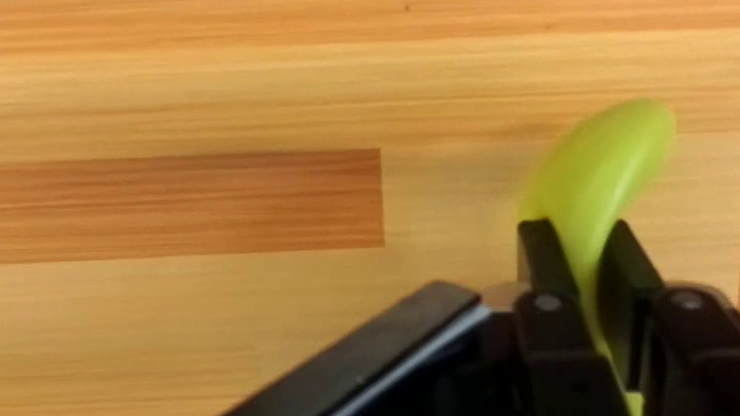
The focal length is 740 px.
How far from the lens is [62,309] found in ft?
0.771

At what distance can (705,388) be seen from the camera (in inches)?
3.97

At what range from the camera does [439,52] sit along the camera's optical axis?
203 millimetres

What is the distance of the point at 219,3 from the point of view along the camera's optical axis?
0.678ft

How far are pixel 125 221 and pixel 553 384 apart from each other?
159 mm

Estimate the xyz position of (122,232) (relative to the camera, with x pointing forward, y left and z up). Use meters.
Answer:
(0.226, 0.071, -0.007)

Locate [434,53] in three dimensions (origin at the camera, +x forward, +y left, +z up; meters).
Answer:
(0.203, -0.018, 0.043)

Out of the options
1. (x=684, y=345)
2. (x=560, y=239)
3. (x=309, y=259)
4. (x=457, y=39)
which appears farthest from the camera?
(x=309, y=259)

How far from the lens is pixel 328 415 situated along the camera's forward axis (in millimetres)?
100

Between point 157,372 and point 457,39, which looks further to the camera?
point 157,372

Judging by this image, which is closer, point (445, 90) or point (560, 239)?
point (560, 239)

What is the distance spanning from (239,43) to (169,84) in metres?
0.023

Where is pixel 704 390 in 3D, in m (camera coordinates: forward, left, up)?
(0.102, -0.048, -0.026)

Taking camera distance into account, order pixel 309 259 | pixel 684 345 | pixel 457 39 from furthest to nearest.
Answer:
pixel 309 259 > pixel 457 39 > pixel 684 345

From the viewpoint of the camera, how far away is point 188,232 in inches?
8.84

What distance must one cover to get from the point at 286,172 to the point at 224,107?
25 mm

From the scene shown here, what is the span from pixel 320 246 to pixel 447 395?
0.381ft

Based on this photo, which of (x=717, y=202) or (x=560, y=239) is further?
(x=717, y=202)

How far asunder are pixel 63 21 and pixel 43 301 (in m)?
0.083

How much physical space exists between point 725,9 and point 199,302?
0.570 feet

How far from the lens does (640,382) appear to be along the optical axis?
98 millimetres

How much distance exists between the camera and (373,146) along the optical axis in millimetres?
212

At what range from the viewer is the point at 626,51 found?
0.198 meters
